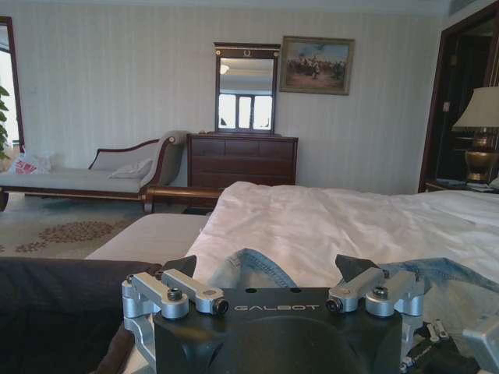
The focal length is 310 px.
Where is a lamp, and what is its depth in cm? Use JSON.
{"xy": [479, 118], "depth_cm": 227.0}
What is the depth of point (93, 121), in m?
3.668
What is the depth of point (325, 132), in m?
3.665
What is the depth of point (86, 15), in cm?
344.8
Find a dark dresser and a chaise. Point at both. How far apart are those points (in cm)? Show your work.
Dark dresser: at (221, 159), depth ≈ 325.3 cm
Chaise: at (90, 182), depth ≈ 305.4 cm
Offset across the image ≈ 130.6 cm
Depth offset = 325.3 - 305.4 = 19.9 cm
Distance = sqrt(offset across the image^2 + depth offset^2) = sqrt(130.6^2 + 19.9^2) = 132.1 cm
